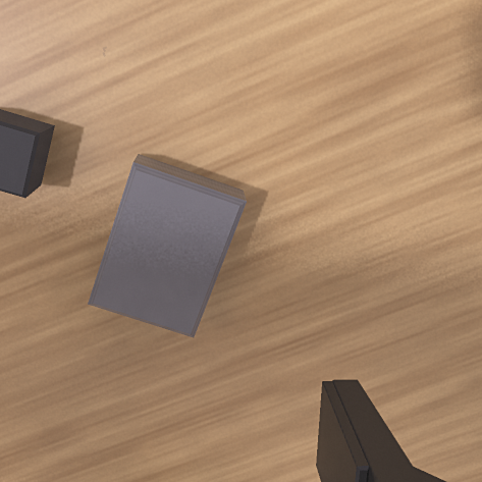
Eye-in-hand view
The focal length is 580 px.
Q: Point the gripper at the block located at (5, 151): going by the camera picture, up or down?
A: Up
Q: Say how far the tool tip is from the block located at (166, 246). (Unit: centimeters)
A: Approx. 4.2 cm
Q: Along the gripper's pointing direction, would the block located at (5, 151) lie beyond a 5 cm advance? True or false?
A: False
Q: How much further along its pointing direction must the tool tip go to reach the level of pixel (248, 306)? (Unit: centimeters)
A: Approx. 3.9 cm
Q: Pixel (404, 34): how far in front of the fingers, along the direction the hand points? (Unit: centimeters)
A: Approx. 3.9 cm
